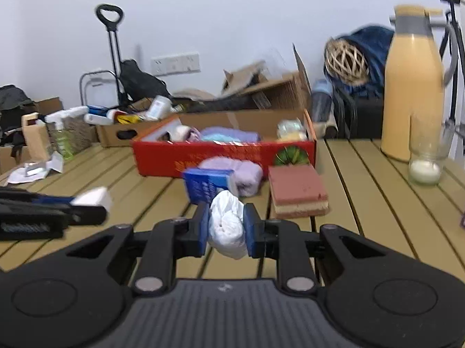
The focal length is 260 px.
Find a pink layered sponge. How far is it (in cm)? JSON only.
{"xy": [295, 192], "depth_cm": 31.9}
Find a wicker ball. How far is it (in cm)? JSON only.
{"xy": [345, 61], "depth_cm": 87.0}
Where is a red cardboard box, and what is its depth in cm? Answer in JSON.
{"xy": [227, 152], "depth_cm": 41.6}
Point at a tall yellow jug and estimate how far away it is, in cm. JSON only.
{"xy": [414, 92], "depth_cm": 37.1}
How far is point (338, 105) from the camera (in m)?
0.588
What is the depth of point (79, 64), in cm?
129.2
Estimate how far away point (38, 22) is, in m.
1.238
